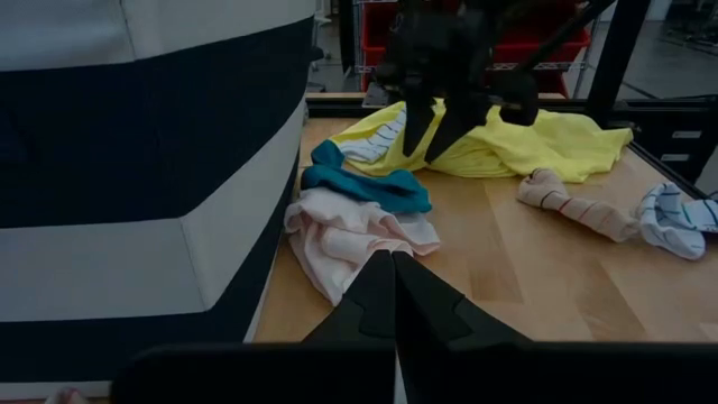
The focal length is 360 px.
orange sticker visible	no
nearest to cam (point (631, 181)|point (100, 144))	point (100, 144)
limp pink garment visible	yes
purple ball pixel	not in frame
